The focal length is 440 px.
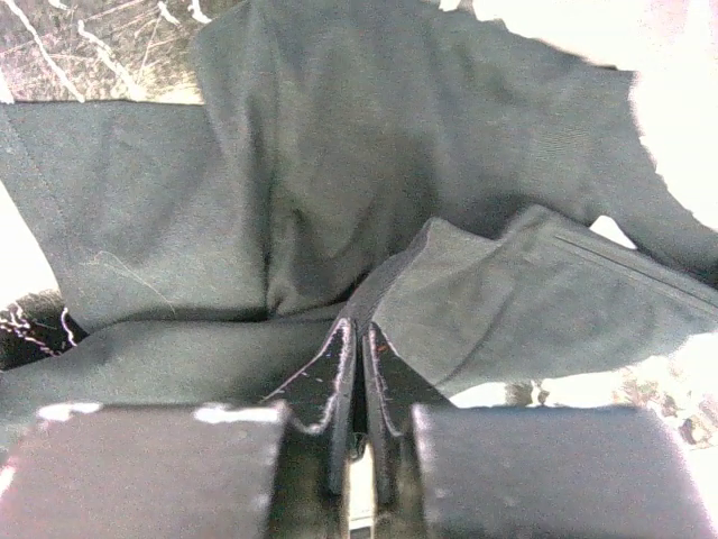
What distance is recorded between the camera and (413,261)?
0.218 meters

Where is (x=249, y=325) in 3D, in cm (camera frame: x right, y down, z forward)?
(-6.1, 2.7, 23.6)

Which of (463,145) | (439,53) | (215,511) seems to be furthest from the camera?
(463,145)

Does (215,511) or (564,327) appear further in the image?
(564,327)

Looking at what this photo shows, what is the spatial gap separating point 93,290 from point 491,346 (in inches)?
8.80

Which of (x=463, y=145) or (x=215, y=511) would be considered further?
(x=463, y=145)

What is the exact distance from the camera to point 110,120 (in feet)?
0.673

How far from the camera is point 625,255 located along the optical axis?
9.26 inches

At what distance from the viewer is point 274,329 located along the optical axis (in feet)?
0.773

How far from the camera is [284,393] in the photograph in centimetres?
8.8

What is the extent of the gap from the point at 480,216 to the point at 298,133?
10.2 centimetres

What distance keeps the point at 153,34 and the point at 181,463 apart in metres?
0.210

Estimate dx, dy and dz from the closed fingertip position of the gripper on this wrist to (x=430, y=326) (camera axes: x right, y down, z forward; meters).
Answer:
(0.039, 0.010, 0.099)

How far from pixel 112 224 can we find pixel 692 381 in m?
0.386

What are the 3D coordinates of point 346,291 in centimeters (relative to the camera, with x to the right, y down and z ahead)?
(-1.0, 0.9, 24.0)

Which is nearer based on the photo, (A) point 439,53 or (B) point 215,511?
(B) point 215,511

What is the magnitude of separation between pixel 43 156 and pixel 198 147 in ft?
0.251

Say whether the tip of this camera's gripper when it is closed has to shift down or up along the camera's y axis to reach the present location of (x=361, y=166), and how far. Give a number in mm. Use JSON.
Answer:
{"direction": "up", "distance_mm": 73}

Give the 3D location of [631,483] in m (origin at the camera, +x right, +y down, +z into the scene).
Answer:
(0.019, 0.015, 0.030)

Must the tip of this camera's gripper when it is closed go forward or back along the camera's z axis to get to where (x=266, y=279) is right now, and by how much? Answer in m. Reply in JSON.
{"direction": "forward", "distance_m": 0.085}

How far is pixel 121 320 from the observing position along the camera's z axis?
0.797ft

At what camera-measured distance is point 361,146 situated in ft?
0.701

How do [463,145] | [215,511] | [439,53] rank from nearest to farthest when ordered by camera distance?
[215,511]
[439,53]
[463,145]

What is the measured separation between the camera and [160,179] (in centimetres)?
21.7

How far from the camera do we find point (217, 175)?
0.698 feet

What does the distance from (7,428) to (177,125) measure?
0.592 feet

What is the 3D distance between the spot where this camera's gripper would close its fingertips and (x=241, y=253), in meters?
0.098
